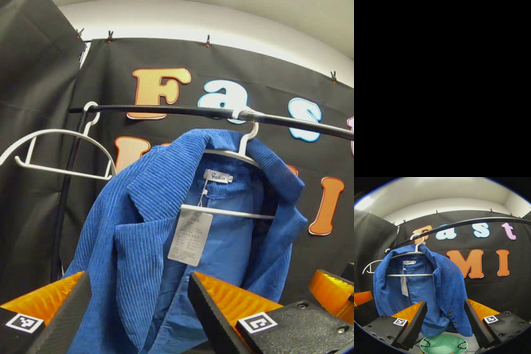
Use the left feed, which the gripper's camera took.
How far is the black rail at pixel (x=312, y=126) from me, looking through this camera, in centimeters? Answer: 29.1
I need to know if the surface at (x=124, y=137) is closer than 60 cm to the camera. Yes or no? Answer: No
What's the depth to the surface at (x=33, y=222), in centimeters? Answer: 70.2
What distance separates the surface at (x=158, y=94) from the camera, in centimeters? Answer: 87.3
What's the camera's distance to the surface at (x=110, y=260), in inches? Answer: 8.2
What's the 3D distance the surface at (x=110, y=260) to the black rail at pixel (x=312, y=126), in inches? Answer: 14.9
